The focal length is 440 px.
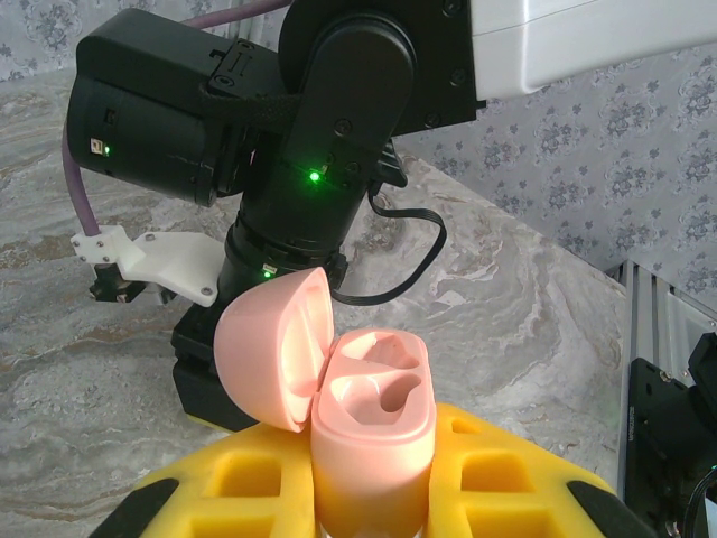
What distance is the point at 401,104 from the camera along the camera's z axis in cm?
14.7

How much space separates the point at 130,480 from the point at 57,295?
0.149 meters

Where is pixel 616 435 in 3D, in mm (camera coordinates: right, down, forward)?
(249, 159, 416)

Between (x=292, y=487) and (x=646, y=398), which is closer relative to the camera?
(x=292, y=487)

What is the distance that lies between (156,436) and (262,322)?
0.263 metres

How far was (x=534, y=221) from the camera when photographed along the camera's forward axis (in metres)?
0.693

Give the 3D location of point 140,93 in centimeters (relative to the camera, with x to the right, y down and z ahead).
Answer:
(-7.8, -6.3, 15.8)

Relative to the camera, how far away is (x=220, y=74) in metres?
0.157

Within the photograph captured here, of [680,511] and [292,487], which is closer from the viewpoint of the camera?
[292,487]

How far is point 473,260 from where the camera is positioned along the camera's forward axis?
52.4cm

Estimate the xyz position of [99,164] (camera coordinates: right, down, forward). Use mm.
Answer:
(-100, -41, 169)

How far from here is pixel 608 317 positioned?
541mm

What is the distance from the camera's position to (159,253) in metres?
0.224

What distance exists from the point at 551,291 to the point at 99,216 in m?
0.495

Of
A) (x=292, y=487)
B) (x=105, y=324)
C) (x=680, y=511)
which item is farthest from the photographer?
(x=680, y=511)

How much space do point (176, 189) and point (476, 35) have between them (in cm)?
12.4

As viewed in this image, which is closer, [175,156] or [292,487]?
[292,487]

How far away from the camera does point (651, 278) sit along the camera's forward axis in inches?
25.30

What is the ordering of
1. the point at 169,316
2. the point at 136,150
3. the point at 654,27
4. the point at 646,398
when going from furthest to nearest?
the point at 646,398
the point at 169,316
the point at 136,150
the point at 654,27

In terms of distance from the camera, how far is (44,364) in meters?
0.287

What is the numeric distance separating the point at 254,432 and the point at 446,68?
0.129m

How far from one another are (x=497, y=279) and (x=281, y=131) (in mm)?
410

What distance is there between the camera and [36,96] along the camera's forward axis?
0.453 metres
